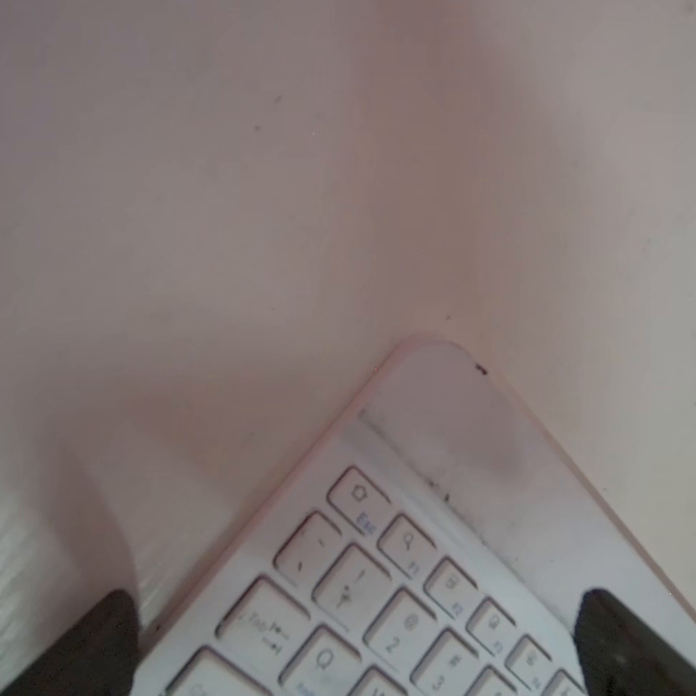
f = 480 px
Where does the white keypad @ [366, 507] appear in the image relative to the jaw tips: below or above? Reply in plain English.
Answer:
In the image, the white keypad @ [366, 507] is above the jaw tips.
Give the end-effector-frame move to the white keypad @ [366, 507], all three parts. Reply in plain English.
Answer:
The TCP reaches the white keypad @ [366, 507] after a tool-frame translation of 2 mm to the right, 8 mm up and 21 mm forward.
